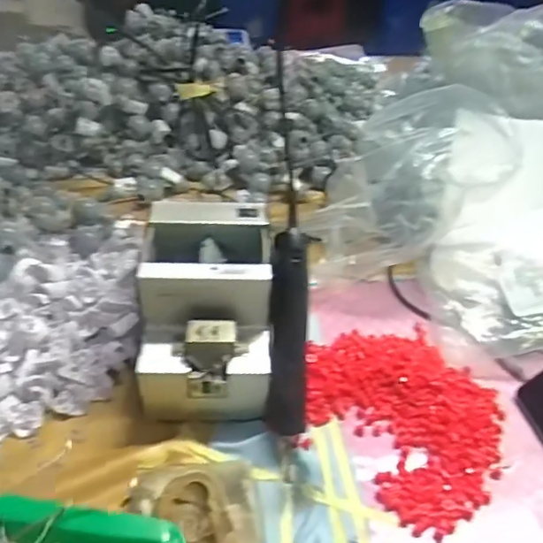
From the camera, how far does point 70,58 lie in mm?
1002

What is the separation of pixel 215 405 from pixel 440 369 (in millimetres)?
266

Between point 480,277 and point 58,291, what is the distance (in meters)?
0.526

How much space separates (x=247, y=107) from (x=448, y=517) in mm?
751

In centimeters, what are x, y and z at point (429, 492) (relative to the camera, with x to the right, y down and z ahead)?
(14.7, 20.5, 52.1)

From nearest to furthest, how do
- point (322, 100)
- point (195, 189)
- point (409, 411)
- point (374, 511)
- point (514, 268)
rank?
1. point (374, 511)
2. point (409, 411)
3. point (514, 268)
4. point (195, 189)
5. point (322, 100)

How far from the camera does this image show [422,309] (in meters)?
0.723

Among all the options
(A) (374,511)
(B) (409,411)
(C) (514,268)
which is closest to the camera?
(A) (374,511)

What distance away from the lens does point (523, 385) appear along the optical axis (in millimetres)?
647

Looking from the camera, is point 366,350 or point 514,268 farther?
point 514,268

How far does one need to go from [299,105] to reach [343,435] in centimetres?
67.2

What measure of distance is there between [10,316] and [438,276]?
52.5 cm

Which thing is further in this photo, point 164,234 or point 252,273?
point 164,234

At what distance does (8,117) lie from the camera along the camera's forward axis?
96.9 cm

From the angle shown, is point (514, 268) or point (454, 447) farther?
point (514, 268)

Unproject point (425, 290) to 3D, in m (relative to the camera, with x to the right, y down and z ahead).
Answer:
(0.204, 0.025, 0.743)

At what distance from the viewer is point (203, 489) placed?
1.621 ft

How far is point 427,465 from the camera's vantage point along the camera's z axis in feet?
1.788

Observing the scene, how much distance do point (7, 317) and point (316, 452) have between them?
35.5 centimetres

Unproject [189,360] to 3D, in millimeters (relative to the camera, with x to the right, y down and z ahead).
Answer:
(-77, 84, 528)

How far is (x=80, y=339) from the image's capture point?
0.606m

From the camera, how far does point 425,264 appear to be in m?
0.771

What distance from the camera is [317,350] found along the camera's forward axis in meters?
0.649
